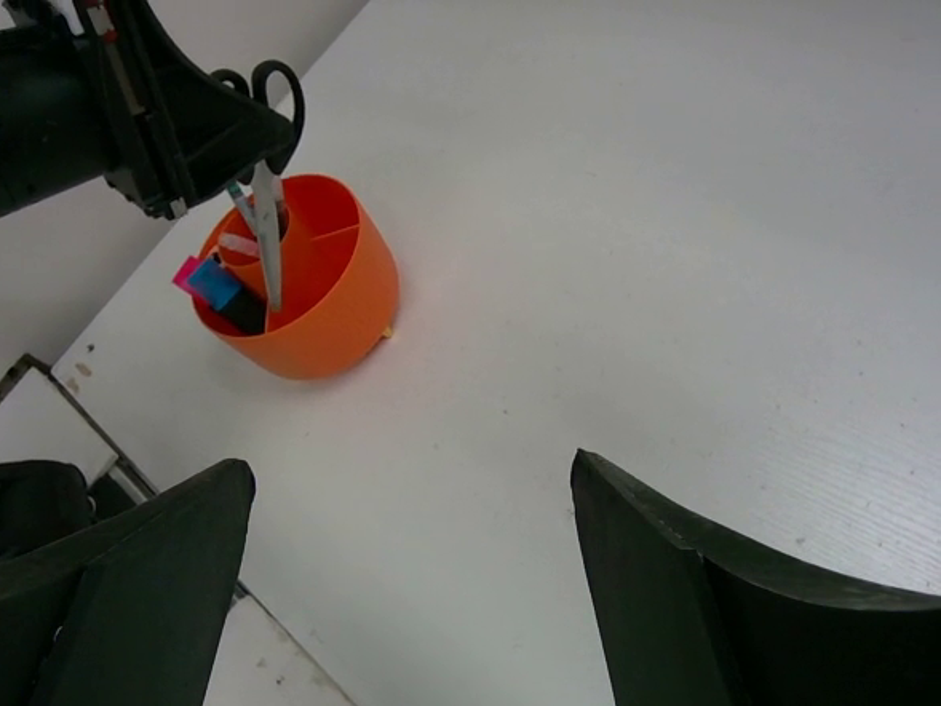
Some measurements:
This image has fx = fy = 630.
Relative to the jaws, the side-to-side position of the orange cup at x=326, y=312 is 3 inches to the left.
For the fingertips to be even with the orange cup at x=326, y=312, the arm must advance 9 inches.
